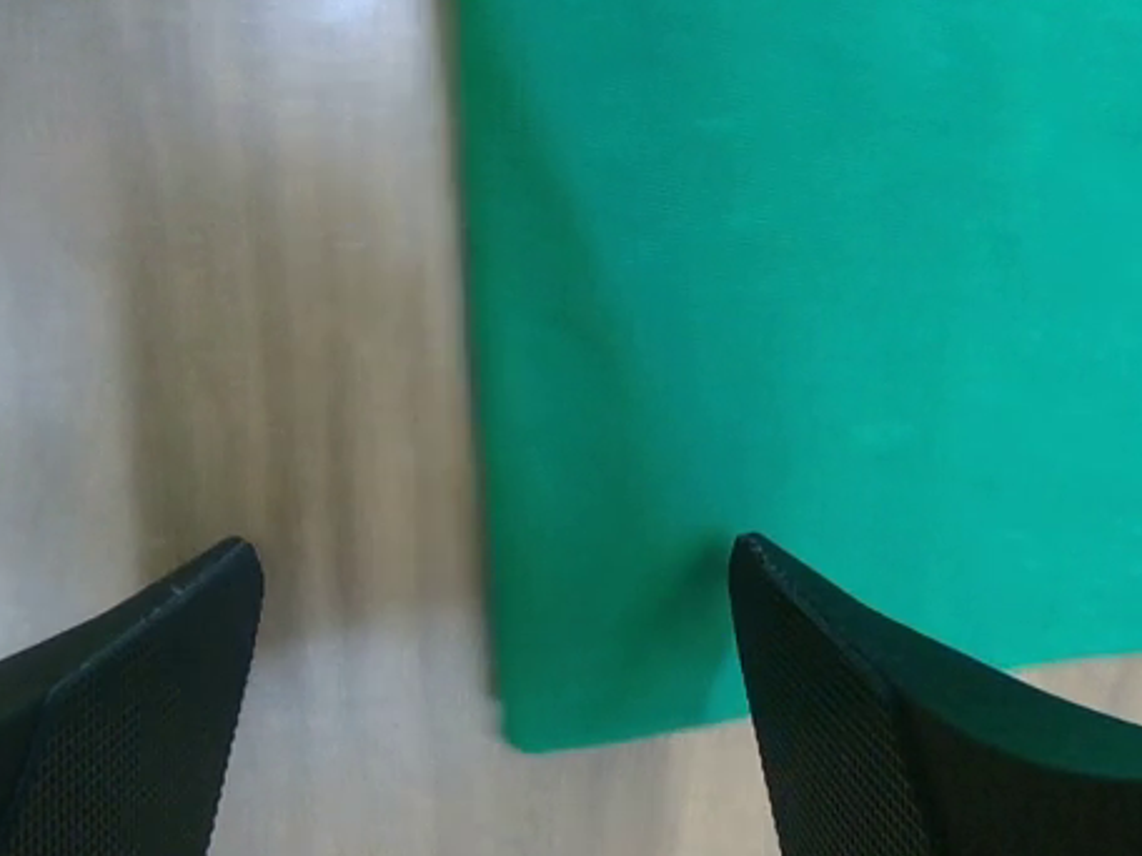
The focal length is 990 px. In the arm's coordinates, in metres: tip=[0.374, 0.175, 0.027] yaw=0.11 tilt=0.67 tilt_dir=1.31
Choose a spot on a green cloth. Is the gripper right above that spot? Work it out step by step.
Green cloth: pixel (890, 158)
Spot straight below the gripper: (467, 528)
Error right in the image ~ 0.071 m
Error up in the image ~ 0.058 m
Image right, in the arm's axes = (cos(yaw), sin(yaw)) = (cos(0.11), sin(0.11)) = (0.994, 0.110)
Image up, in the arm's axes = (-sin(yaw), cos(yaw)) = (-0.110, 0.994)
Move = error right * image right + error up * image up = 0.071 * (0.994, 0.110) + 0.058 * (-0.110, 0.994) = (0.064, 0.065) m
Target = tip + move = (0.374, 0.175) + (0.064, 0.065) = (0.438, 0.240) m
Distance to move = sqrt(0.064**2 + 0.065**2) = 0.091 m
Lined up (within 0.02 m)? 0.091 >= 0.02, so no
